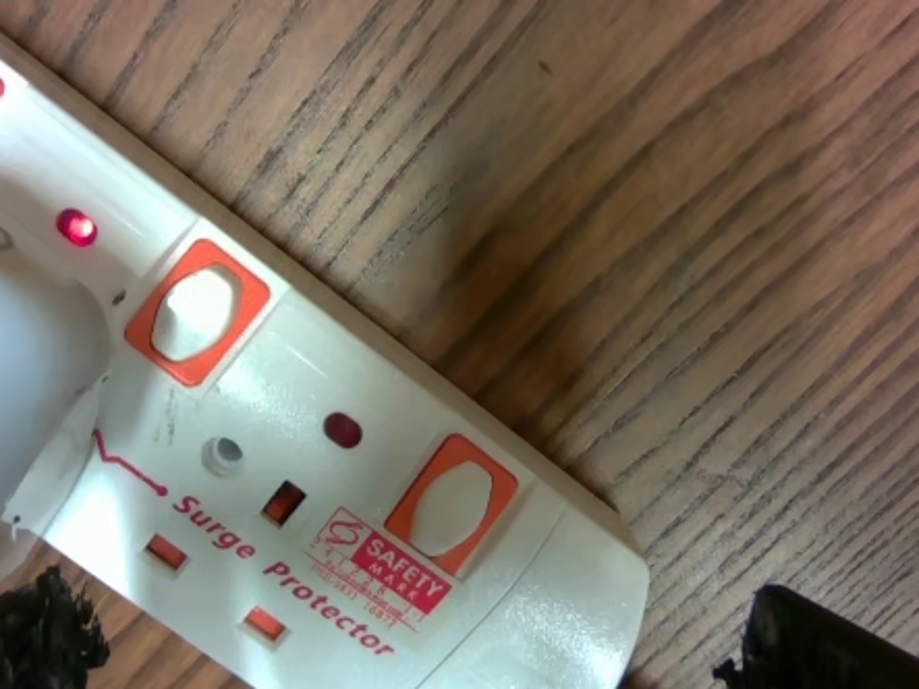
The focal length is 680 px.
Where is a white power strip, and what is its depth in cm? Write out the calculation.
Pixel: (310, 507)
Edges: (47, 541), (275, 247)
Span in the image = √((275 − 47)² + (541 − 247)²) = 372 px
Real span ≈ 6.8 cm
Depth = focal length × real span / span in the image = 680 × 6.8 / 372 = 12.4 cm
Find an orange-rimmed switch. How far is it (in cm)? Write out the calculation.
Pixel: (457, 499)
Edges: (419, 550), (486, 457)
Span in the image = √((486 − 419)² + (550 − 457)²) = 115 px
Real span ≈ 2.0 cm
Depth = focal length × real span / span in the image = 680 × 2.0 / 115 = 11.8 cm
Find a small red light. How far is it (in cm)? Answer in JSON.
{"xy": [75, 225], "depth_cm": 11.0}
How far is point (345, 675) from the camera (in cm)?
12.4
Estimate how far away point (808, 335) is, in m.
0.130
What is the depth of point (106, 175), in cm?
11.2
